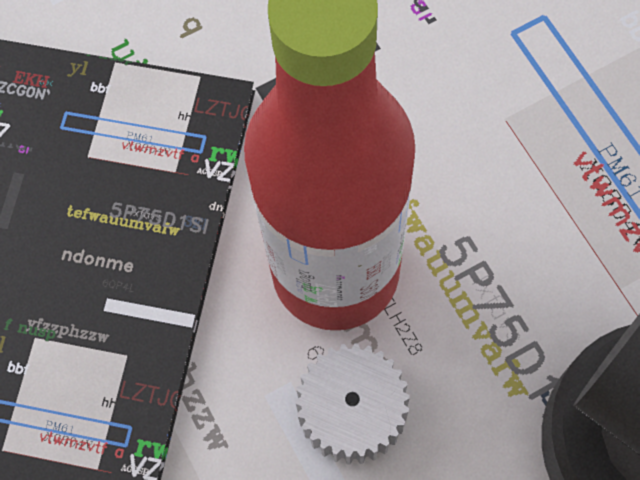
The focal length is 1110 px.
Find the depth of the gear at pixel x=344, y=388. [centimetres] Answer in JSON.
Answer: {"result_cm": 48}
Find the depth of pixel x=381, y=72. [centimetres] Answer in JSON.
Answer: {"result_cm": 55}
Find the depth of pixel x=350, y=145. [centimetres] Answer in JSON.
Answer: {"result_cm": 35}
Find the depth of pixel x=21, y=218. [centimetres] Answer in JSON.
Answer: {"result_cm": 52}
Find the depth of the bottle at pixel x=330, y=165. [centimetres] Answer in JSON.
Answer: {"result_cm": 35}
